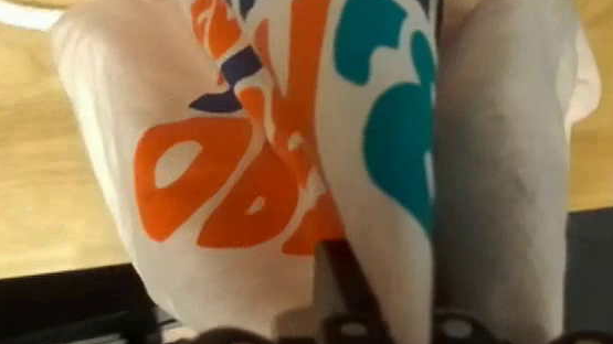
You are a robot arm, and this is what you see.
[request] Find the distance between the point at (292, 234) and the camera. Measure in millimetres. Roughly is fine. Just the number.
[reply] 173
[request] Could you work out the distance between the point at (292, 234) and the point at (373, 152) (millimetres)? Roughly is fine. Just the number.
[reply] 31
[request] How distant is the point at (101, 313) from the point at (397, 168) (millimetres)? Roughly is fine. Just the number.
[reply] 943
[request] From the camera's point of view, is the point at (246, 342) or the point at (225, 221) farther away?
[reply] point at (225, 221)
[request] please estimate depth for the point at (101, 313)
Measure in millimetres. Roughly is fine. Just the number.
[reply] 1029
